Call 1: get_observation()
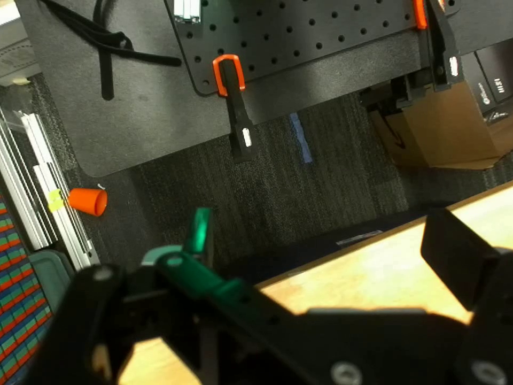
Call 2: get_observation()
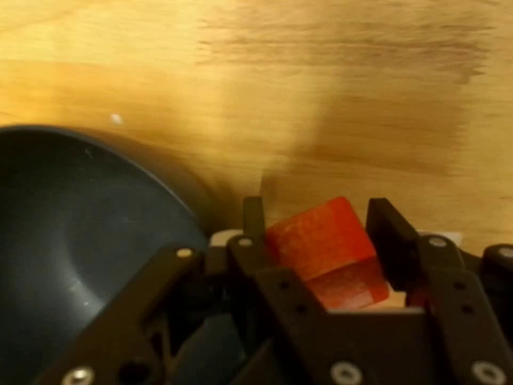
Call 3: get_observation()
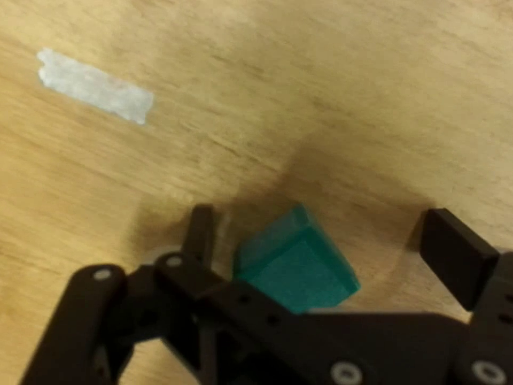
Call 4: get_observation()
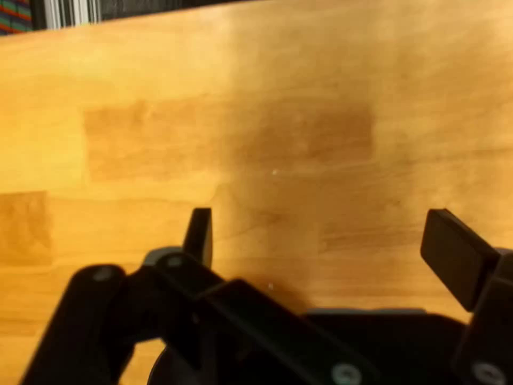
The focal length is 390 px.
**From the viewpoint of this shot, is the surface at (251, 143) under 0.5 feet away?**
no

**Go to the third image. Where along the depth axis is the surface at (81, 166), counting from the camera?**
0.5 feet

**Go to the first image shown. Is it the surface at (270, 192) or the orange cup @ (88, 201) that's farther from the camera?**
the surface at (270, 192)

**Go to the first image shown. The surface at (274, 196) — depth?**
4.3 feet

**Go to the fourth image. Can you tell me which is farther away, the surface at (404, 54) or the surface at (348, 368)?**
the surface at (404, 54)

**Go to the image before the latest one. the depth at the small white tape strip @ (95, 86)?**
0.5 feet

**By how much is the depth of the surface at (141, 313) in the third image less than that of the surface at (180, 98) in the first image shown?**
1.1 feet

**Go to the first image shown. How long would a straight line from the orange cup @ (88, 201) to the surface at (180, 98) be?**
2.6 feet

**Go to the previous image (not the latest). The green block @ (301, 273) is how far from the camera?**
0.5 feet

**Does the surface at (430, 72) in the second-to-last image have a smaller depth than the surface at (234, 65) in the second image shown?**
yes

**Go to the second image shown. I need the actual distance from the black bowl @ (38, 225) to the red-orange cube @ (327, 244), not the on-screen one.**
0.6 feet

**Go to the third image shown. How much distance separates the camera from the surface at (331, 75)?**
0.5 feet

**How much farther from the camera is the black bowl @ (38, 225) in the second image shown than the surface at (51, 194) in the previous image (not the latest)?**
0.3 feet

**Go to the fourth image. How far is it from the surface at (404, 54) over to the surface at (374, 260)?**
0.6 feet

